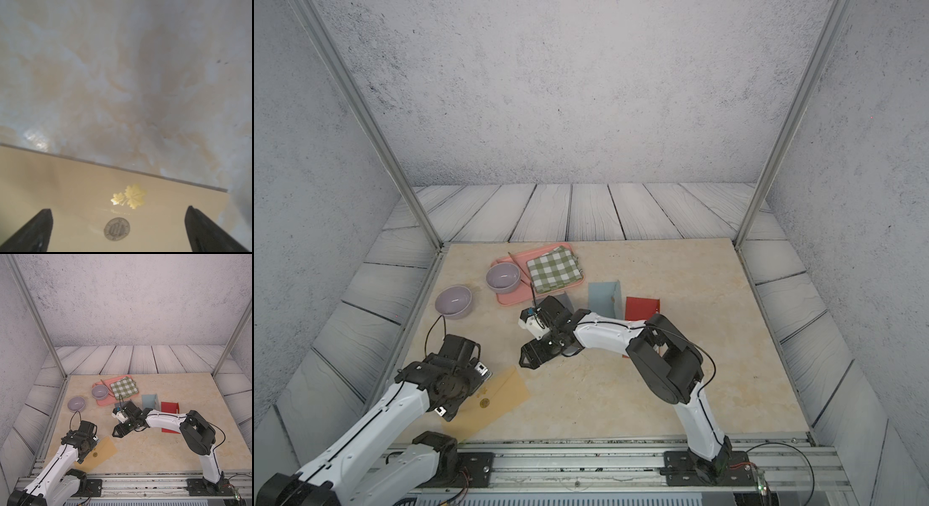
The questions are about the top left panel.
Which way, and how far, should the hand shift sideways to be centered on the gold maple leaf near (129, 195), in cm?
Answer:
Right: 1.3cm.
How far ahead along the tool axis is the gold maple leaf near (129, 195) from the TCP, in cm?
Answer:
3.1cm.
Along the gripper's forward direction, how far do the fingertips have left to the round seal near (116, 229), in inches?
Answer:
0.8in.
